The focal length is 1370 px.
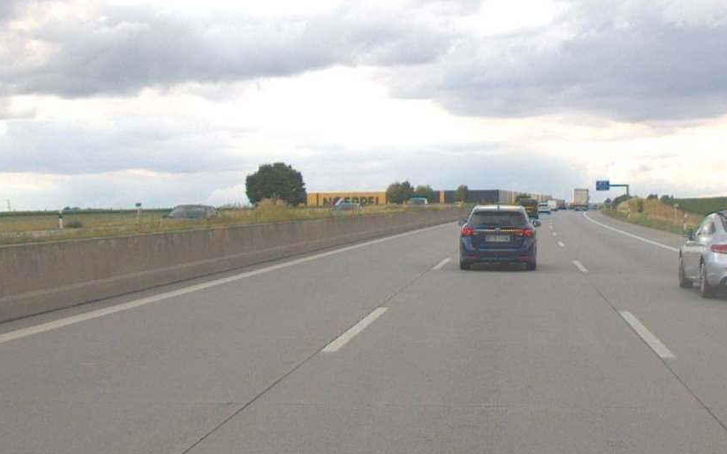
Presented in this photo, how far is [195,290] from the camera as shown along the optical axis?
2430cm

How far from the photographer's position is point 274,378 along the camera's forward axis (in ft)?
40.2

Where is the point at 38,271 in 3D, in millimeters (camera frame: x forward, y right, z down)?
(19210, -4313, 566)

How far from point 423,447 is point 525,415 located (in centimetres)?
152

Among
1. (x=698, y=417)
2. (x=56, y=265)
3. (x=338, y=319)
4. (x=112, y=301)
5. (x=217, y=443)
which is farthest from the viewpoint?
(x=112, y=301)

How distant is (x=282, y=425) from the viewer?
381 inches

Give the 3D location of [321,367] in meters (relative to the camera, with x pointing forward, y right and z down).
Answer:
(13.00, -0.37, 1.25)

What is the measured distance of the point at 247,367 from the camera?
13074 mm

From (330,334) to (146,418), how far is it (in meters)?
6.28

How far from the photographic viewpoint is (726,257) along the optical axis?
67.9ft

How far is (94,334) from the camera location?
16320 millimetres

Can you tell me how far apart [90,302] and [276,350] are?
286 inches

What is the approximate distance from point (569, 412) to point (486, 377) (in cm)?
218

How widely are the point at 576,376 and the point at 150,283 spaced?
13.4 meters

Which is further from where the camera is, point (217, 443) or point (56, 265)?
point (56, 265)

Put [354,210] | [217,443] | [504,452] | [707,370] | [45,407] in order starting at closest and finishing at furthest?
[504,452]
[217,443]
[45,407]
[707,370]
[354,210]

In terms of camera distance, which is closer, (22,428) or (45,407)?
(22,428)

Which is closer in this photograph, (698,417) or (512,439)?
(512,439)

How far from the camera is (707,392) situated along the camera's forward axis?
36.4ft

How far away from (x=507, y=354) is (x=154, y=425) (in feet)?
17.3

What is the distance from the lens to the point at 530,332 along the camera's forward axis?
1639 centimetres

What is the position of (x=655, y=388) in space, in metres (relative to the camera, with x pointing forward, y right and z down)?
(11.35, 2.44, 1.29)

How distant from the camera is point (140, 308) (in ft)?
67.0
